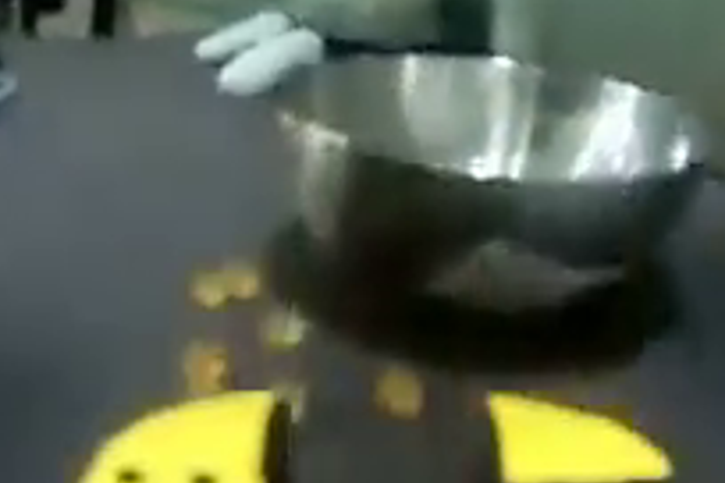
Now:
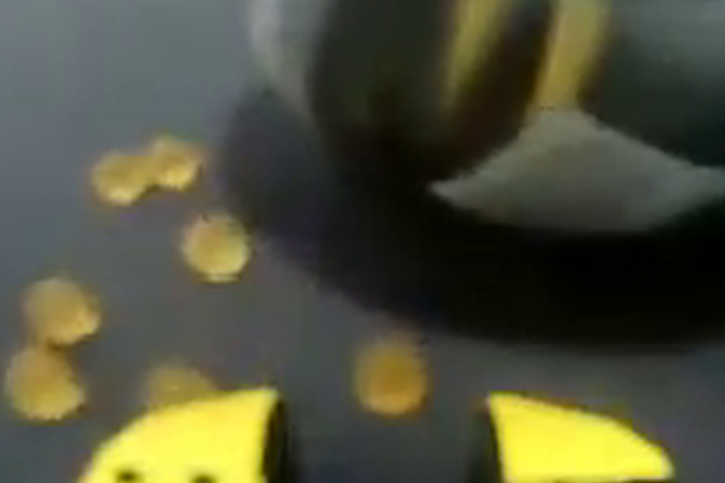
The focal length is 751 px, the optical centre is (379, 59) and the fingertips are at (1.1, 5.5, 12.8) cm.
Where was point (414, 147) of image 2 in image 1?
[406, 255]
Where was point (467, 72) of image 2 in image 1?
[437, 226]
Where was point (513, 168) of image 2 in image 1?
[463, 266]
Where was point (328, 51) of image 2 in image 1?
[348, 213]
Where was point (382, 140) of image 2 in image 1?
[384, 260]
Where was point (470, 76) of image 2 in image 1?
[439, 228]
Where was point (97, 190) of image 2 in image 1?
[195, 298]
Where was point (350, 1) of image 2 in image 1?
[360, 188]
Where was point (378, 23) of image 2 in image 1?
[379, 199]
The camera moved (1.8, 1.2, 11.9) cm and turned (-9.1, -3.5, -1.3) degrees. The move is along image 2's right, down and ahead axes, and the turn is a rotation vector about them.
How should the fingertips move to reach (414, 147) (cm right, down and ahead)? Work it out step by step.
In image 1: (406, 255)
Lens distortion: small
Corrected for the turn = (406, 255) rotated by (9.1, 3.5, 1.3) degrees = (448, 133)
Disparity in x = 448 - 414 = 34 px
Pixels from centre = 448 - 379 = 69 px
Depth = (focal length · move right - pixels from centre · move ahead) / disparity = (751 · 1.8 - 69 · 11.9) / 34 = (1351.8 - 821.1) / 34 = 530.7 / 34 = 15.6 cm
Right of the camera = (x - centre x) · depth / focal length = (414 - 379) · 15.6 / 751 = 0.7 cm
Down from the camera = (y - centre y) · depth / focal length = (147 - 59) · 15.6 / 751 = 1.8 cm
Offset = (right, down, depth) - fingertips = (0.7, 1.8, 15.6) - (1.1, 5.5, 12.8) = (-0.4, -3.7, 2.8) cm
Between the fingers? no
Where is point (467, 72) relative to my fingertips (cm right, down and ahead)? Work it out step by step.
In image 1: (437, 226)
Lens distortion: too large to triangulate
Depth by eye ≈ 13.3 cm
Right of the camera = (x - centre x) · depth / focal length = (467 - 379) · 13.3 / 751 = 1.6 cm
Down from the camera = (y - centre y) · depth / focal length = (72 - 59) · 13.3 / 751 = 0.2 cm
Offset = (right, down, depth) - fingertips = (1.6, 0.2, 13.3) - (1.1, 5.5, 12.8) = (0.5, -5.3, 0.5) cm
Between the fingers? no
